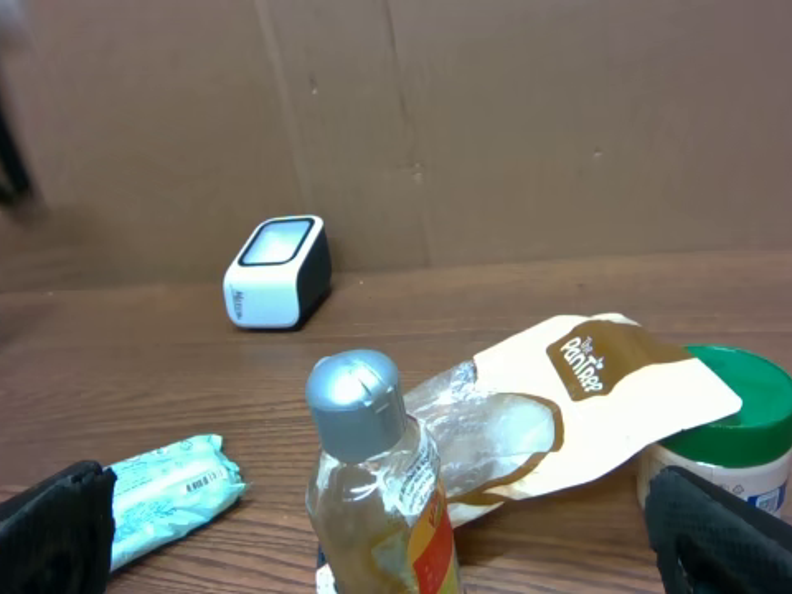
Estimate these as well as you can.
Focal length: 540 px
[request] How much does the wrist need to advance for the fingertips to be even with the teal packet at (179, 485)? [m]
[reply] 0.190 m.
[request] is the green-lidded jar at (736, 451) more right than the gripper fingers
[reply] Yes.
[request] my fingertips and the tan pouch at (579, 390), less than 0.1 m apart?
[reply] No.
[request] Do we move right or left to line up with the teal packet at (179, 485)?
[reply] Left.
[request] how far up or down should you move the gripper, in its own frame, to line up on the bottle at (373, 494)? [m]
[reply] 0.062 m down.
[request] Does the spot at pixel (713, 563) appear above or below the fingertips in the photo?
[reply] Below.
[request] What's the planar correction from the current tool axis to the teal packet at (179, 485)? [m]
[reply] 0.140 m left and 0.185 m down.
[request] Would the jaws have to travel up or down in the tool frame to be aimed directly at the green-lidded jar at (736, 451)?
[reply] Down.
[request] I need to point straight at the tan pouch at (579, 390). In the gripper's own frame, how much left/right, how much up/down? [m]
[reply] 0.100 m right and 0.095 m down.
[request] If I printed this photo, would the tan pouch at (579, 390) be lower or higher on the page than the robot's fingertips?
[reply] Higher.
